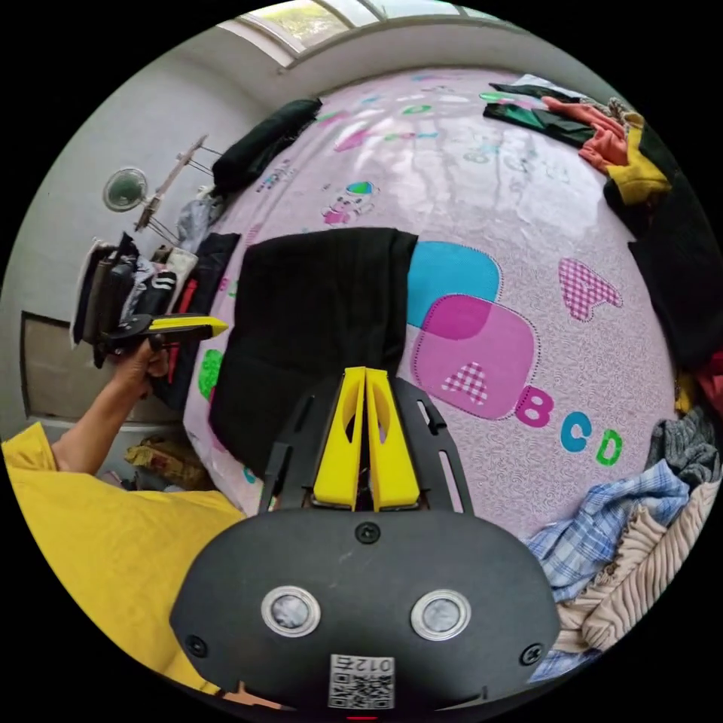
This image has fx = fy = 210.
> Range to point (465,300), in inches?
It's 8.9 in away.
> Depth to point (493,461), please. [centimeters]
That's 18.9 cm.
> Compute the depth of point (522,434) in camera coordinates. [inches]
Looks like 7.1 in.
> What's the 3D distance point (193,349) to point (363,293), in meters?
About 0.558 m.
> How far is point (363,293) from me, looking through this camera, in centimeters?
Its depth is about 23.4 cm.
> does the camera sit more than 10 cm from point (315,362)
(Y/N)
Y
